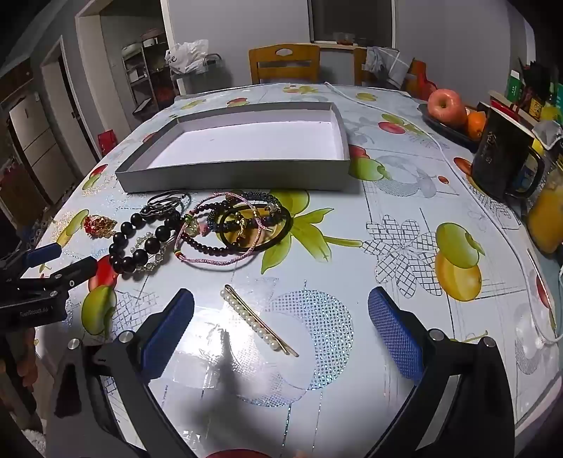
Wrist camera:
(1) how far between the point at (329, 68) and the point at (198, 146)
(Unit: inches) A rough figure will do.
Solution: Estimated: 47in.
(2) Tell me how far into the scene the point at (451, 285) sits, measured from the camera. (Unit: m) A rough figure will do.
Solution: It's roughly 0.13m from the lens.
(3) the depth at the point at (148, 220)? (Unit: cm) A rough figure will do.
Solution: That's 21cm.
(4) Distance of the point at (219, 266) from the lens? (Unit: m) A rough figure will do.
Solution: Depth: 0.16m.
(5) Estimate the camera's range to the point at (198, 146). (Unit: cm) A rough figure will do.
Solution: It's roughly 31cm from the lens.
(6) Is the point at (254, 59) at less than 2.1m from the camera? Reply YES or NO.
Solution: YES.
